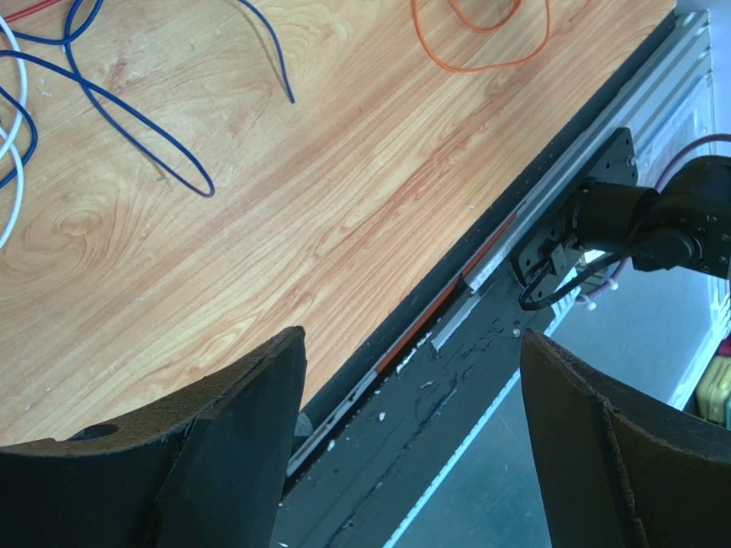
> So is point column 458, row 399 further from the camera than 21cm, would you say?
Yes.
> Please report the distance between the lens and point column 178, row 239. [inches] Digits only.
10.0
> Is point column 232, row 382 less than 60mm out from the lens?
No.
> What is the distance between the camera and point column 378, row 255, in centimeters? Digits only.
32.9
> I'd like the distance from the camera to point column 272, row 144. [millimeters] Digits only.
270
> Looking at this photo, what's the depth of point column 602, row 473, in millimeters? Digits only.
79
